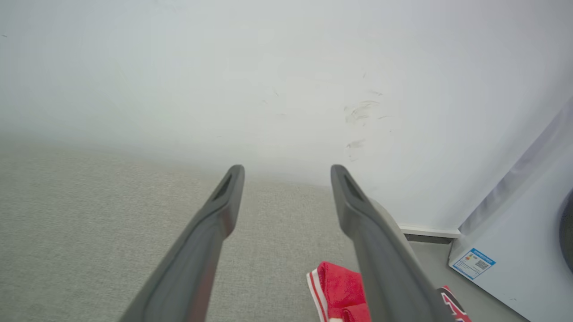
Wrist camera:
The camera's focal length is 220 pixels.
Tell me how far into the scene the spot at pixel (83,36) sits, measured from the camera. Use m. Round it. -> 0.45 metres
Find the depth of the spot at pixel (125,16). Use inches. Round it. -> 17 inches
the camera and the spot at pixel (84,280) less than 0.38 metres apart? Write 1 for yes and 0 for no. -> 1
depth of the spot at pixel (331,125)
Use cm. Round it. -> 57 centimetres
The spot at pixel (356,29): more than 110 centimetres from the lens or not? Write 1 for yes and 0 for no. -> 0
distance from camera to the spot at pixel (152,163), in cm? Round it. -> 42 centimetres
